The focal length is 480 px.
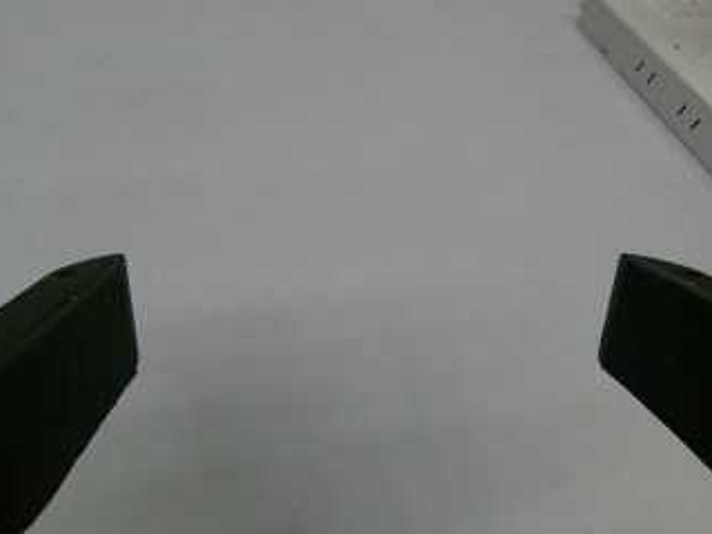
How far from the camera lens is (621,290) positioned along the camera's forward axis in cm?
9.4

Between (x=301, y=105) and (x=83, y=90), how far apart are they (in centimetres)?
10.6

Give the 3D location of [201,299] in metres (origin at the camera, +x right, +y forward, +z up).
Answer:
(-0.057, 0.175, -0.012)

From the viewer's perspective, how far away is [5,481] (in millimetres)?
57

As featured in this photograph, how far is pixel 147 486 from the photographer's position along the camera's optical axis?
138 millimetres

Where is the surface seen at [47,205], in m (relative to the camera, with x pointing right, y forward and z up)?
(-0.122, 0.184, 0.024)

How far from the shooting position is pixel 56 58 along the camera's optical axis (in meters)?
0.233

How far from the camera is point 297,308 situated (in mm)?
181

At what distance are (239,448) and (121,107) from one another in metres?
0.169

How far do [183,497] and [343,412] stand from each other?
0.055m

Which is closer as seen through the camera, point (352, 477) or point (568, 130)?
point (352, 477)

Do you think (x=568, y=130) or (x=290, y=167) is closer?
(x=290, y=167)

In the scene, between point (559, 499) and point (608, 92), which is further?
point (608, 92)

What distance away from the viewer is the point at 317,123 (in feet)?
0.798

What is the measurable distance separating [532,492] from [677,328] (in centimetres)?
10.1

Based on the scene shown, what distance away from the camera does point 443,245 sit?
0.214m

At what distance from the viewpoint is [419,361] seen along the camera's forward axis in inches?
7.06

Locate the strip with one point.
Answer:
(710, 110)
